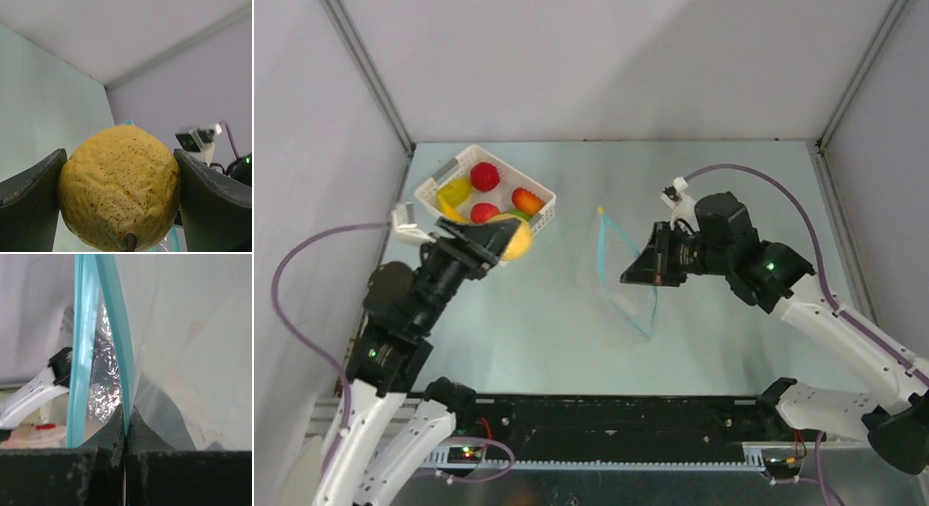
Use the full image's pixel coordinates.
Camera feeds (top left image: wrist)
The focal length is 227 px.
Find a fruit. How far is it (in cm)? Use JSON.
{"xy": [119, 183], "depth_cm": 10.1}
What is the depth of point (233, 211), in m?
0.071
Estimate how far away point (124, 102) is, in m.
1.073
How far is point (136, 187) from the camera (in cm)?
10.0
